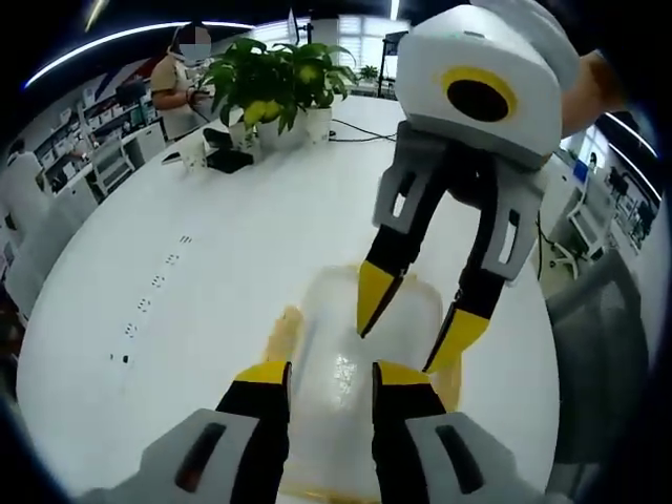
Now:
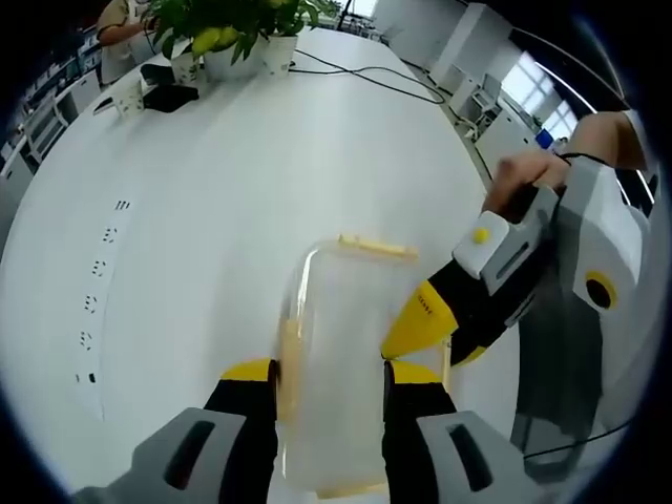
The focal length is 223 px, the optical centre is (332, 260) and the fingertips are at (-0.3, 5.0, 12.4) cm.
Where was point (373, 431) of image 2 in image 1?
[367, 434]
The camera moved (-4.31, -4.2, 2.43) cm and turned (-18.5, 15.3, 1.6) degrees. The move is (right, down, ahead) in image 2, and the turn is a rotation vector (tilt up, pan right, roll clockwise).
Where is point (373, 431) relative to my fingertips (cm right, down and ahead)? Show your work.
Match in image 1: (367, 434)
Lens distortion: too large to triangulate
Estimated depth ≈ 16.3 cm
Right of the camera ≈ 4.0 cm
Down from the camera ≈ 16.3 cm
From the fingertips = (right, down, depth) − fingertips = (4.0, 16.3, 16.3) − (-0.3, 5.0, 12.4) = (4.3, 11.3, 3.9) cm
Would closing now pinch that exact spot? no
